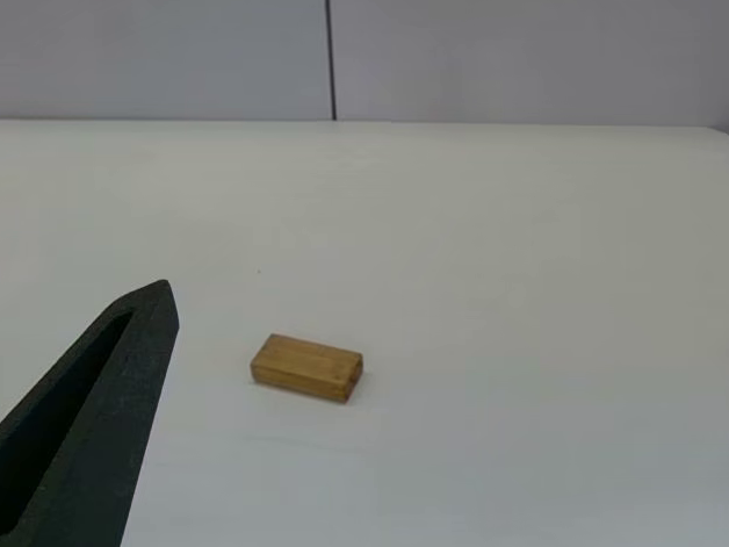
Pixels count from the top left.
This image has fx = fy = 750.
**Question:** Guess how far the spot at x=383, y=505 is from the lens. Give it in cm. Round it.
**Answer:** 34 cm

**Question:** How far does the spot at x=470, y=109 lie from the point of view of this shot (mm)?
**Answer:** 679 mm

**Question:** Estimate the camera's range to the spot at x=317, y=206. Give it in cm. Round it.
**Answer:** 57 cm

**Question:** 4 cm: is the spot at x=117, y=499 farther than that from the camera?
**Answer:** yep

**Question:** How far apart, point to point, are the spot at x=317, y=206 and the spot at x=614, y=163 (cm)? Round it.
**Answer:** 25 cm

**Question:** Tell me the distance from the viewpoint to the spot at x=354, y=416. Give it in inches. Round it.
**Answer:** 15 in

